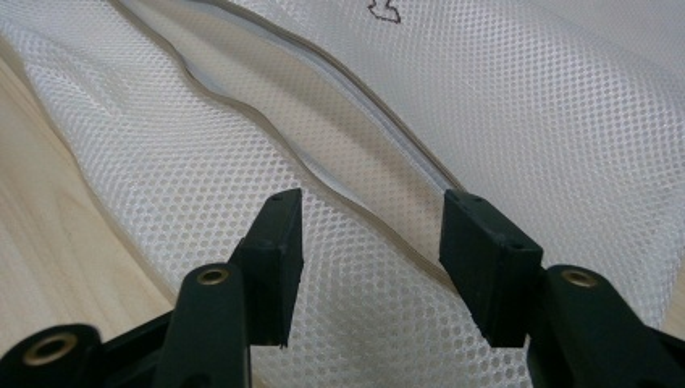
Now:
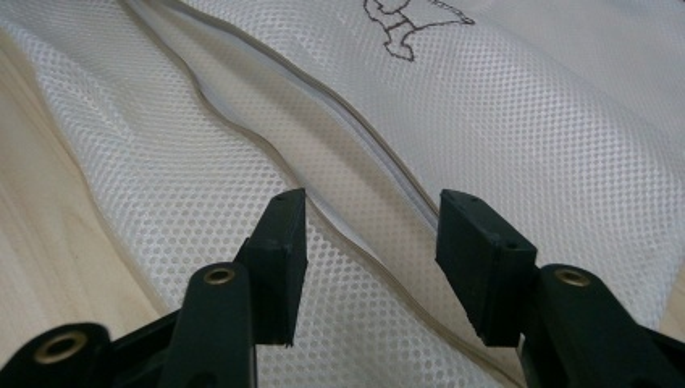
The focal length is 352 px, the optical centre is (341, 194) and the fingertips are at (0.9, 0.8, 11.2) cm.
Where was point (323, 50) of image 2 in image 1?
[304, 12]
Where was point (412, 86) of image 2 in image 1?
[400, 47]
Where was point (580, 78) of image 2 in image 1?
[576, 25]
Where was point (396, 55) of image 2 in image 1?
[382, 18]
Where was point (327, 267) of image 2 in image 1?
[329, 232]
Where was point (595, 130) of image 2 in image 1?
[597, 75]
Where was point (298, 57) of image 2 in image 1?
[277, 18]
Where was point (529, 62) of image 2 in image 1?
[520, 14]
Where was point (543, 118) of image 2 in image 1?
[540, 69]
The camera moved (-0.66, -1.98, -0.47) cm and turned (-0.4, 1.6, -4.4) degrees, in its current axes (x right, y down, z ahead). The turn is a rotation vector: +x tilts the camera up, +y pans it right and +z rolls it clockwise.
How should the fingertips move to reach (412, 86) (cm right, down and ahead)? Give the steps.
Match in image 1: (400, 47)
Lens distortion: small
Without the rotation = (400, 47) rotated by (0.4, -1.6, 4.4) degrees = (401, 49)
Disparity in y = 49 - 86 = -37 px
Pixels from centre = 49 - 194 = -145 px
Depth = (focal length * move down - pixels from centre * move ahead) / disparity = (352 * (-1.98) - (-145) * (-0.47)) / (-37) = (-696.96 - 68.15) / (-37) = -765.11 / (-37) = 20.7 cm
Right of the camera = (x - centre x) * depth / focal length = (412 - 341) * 20.7 / 352 = 4.2 cm
Down from the camera = (y - centre y) * depth / focal length = (86 - 194) * 20.7 / 352 = -6.4 cm
From the fingertips = (right, down, depth) - fingertips = (4.2, -6.4, 20.7) - (0.9, 0.8, 11.2) = (3.3, -7.2, 9.5) cm
Between the fingers? no
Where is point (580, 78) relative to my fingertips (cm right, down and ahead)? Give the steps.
Match in image 1: (576, 25)
Lens distortion: small
Without the rotation = (576, 25) rotated by (0.4, -1.6, 4.4) degrees = (575, 43)
Disparity in y = 43 - 78 = -35 px
Pixels from centre = 43 - 194 = -151 px
Depth = (focal length * move down - pixels from centre * move ahead) / disparity = (352 * (-1.98) - (-151) * (-0.47)) / (-35) = (-696.96 - 70.97) / (-35) = -767.93 / (-35) = 21.9 cm
Right of the camera: about 15.1 cm
Down from the camera: about -7.3 cm
From the fingertips = (right, down, depth) - fingertips = (15.1, -7.3, 21.9) - (0.9, 0.8, 11.2) = (14.2, -8.1, 10.7) cm
Between the fingers? no
